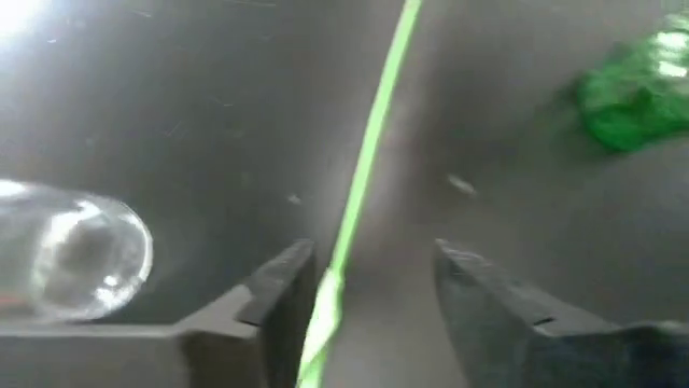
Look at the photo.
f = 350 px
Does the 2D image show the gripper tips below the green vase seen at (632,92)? Yes.
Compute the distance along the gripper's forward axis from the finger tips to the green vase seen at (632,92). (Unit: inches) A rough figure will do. Around 4 in.
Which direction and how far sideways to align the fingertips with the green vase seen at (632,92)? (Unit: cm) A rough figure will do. Right: 15 cm.
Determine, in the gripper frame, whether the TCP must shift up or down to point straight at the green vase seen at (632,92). Up.
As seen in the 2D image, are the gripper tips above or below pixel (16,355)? Above.
